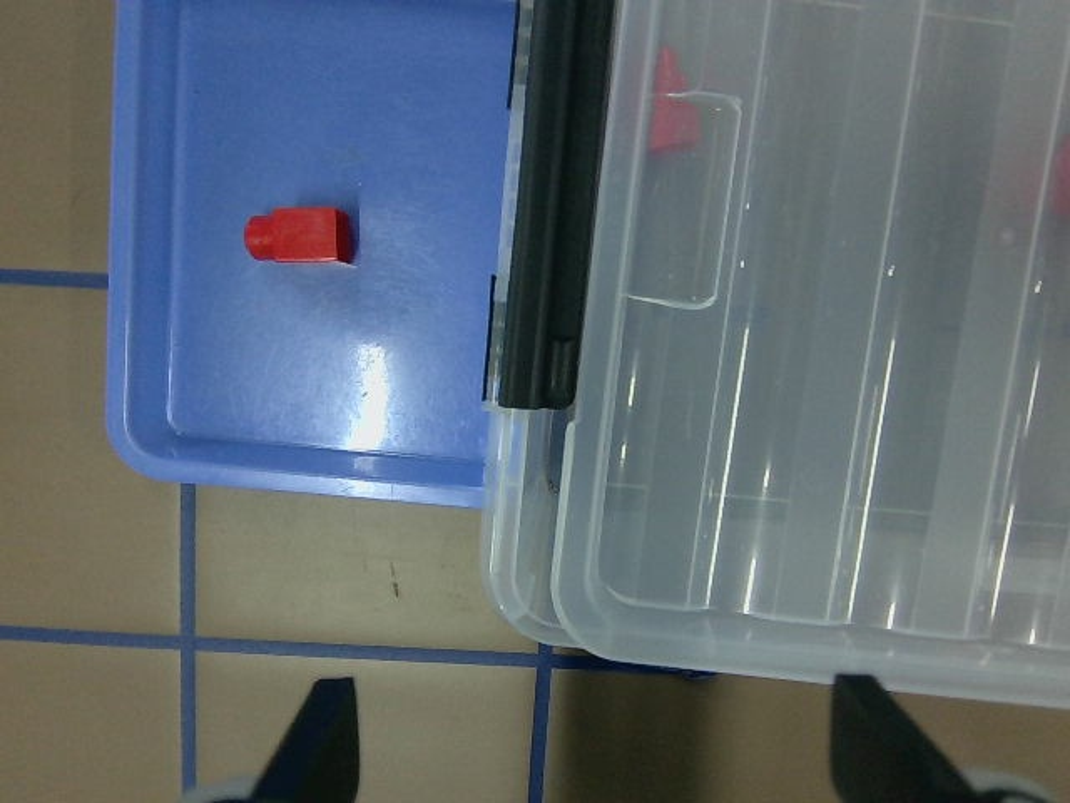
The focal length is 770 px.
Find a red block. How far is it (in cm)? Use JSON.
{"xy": [310, 233], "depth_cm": 45.6}
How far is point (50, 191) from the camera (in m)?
0.477
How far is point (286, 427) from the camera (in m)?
0.496
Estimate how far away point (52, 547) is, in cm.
50.8
